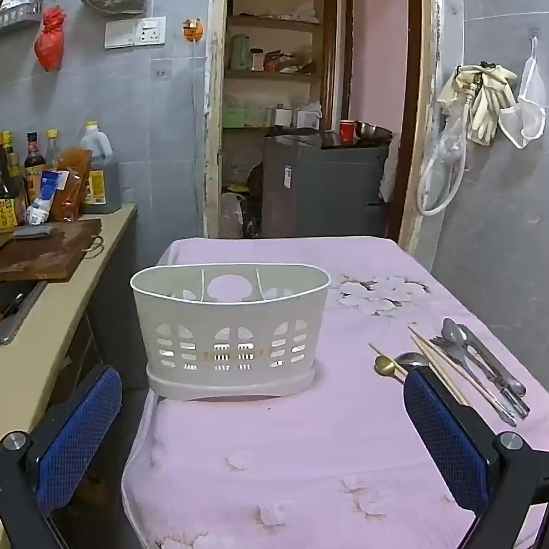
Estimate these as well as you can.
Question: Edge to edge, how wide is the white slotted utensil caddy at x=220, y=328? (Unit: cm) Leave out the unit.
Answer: 17.2

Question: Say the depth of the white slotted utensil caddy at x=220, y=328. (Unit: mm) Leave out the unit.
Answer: 296

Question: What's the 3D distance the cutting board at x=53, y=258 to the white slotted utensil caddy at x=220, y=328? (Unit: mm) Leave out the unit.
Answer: 422

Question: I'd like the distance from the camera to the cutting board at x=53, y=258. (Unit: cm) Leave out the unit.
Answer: 53.6

